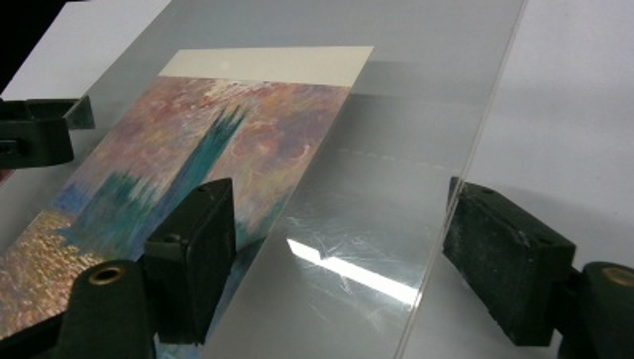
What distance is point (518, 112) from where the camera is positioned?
0.413 ft

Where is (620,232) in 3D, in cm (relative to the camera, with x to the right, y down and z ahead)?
(8.7, 1.5, 10.0)

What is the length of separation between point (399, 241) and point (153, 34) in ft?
0.905

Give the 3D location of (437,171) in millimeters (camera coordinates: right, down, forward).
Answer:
(45, -3, 130)

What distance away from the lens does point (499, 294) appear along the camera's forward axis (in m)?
0.073

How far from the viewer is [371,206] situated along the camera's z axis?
13.5 cm

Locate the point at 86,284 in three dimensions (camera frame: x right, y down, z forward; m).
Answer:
(-0.041, 0.019, 0.061)

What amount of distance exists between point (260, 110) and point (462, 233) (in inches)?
3.51

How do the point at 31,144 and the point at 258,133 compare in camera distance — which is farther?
the point at 31,144

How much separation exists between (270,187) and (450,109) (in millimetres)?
79

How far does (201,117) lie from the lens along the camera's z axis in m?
0.154

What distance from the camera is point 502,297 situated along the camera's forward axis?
0.072 metres

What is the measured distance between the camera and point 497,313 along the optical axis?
73 millimetres

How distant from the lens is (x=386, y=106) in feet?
0.501

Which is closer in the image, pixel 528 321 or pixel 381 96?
pixel 528 321

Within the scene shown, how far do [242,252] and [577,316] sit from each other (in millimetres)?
70

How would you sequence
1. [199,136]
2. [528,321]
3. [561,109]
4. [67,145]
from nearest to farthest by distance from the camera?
[528,321], [561,109], [199,136], [67,145]

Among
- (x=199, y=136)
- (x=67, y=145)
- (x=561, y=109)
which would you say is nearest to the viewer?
(x=561, y=109)

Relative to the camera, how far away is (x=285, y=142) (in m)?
0.123

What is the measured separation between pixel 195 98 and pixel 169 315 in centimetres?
12.3

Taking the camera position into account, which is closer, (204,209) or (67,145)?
(204,209)

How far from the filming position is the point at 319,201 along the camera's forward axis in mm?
146

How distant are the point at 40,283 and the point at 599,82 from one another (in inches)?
8.54
